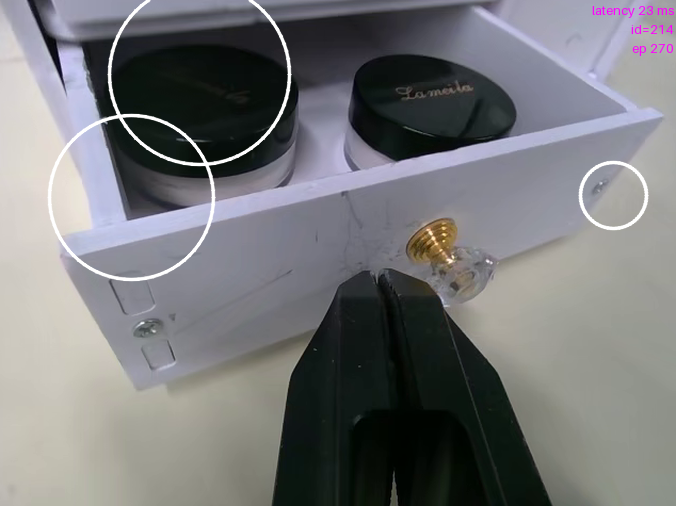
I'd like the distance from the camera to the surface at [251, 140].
roughly 114 mm
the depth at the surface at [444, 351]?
roughly 65 mm
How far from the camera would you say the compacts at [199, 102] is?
roughly 114 mm
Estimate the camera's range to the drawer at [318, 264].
roughly 94 mm
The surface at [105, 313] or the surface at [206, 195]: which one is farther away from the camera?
the surface at [206, 195]
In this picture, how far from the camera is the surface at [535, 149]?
roughly 99 mm
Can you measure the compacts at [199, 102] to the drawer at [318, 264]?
roughly 58 mm
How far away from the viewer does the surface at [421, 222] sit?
roughly 99 mm
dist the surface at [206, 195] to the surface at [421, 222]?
roughly 63 mm
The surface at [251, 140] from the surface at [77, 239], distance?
roughly 56 mm
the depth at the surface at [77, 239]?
roughly 70 mm
